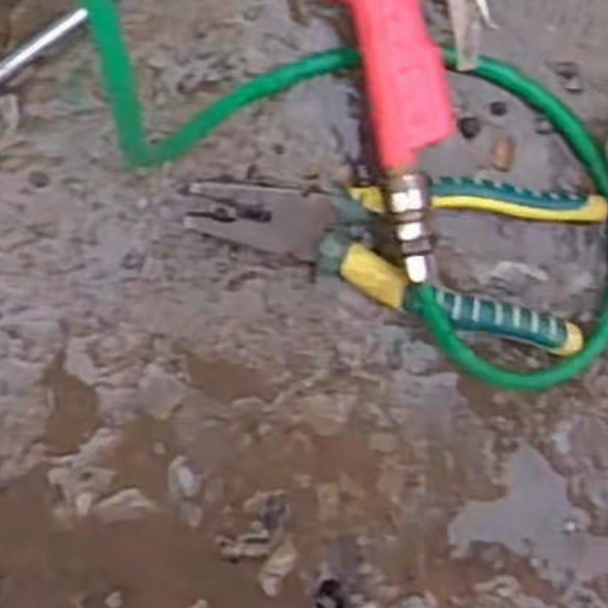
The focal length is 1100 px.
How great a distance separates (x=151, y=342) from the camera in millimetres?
518

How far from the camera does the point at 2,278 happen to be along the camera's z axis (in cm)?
50.6

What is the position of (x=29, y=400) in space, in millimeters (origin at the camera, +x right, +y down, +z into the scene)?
(-126, 43, 517)

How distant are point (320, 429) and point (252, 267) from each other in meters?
0.086

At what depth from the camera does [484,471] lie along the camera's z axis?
551mm

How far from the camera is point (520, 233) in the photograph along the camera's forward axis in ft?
1.755

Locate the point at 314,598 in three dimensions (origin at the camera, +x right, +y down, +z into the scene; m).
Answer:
(0.006, 0.141, 0.543)

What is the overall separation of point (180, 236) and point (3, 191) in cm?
8.1

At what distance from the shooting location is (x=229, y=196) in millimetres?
502

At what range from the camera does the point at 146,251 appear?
509mm

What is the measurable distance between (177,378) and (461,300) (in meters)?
0.139

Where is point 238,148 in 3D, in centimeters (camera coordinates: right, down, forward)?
(-3.1, -7.3, 51.1)

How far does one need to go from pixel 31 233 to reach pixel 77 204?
0.024m

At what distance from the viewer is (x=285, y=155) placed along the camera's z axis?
51.5 cm

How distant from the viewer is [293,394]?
52.7 centimetres

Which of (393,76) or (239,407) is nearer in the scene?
(393,76)

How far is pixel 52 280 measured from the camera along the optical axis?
50.9 centimetres

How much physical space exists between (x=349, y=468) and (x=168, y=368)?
10.1 centimetres

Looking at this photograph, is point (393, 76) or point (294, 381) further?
point (294, 381)

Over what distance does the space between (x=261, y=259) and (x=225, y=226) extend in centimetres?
2.4
